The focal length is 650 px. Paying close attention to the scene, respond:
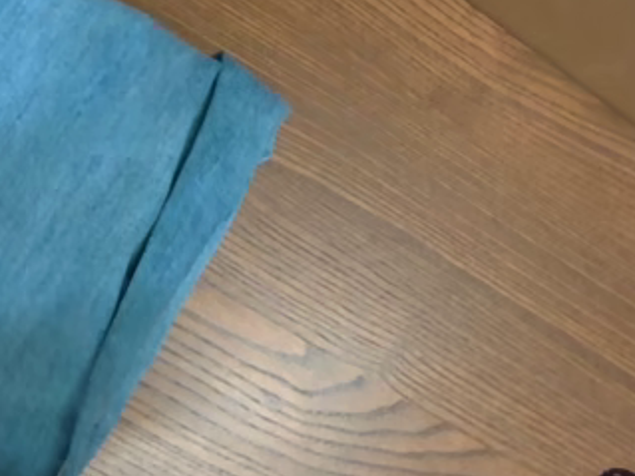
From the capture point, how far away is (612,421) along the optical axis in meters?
0.43

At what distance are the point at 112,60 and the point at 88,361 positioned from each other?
147 mm

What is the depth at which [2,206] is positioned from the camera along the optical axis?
29.1 centimetres

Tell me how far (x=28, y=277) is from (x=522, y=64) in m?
0.35

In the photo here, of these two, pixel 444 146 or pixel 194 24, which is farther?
pixel 444 146

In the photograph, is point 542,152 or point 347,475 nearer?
point 347,475

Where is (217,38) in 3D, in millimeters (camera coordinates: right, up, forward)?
(-59, 116, 380)

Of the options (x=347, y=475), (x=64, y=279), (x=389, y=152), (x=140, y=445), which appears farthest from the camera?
(x=389, y=152)

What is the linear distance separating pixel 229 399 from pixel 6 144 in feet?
0.56

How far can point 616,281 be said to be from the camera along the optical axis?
1.483 feet

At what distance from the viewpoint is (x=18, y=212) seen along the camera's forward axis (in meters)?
0.29

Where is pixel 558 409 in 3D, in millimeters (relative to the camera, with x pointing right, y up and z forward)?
(154, -111, 420)

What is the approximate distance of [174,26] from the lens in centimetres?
37.1

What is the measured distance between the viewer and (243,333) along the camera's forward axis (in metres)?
0.36

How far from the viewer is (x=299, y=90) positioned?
39.3cm

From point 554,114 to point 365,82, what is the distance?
0.14 metres

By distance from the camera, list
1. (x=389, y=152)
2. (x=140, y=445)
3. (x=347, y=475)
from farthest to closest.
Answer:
(x=389, y=152), (x=347, y=475), (x=140, y=445)

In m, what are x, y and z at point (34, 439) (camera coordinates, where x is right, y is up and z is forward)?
(-0.128, -0.091, 0.283)

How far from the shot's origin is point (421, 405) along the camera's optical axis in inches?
15.23

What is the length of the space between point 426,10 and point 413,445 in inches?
10.88

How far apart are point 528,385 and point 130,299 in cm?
25.9

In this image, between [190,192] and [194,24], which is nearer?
[190,192]

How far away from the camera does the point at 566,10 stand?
0.42 metres
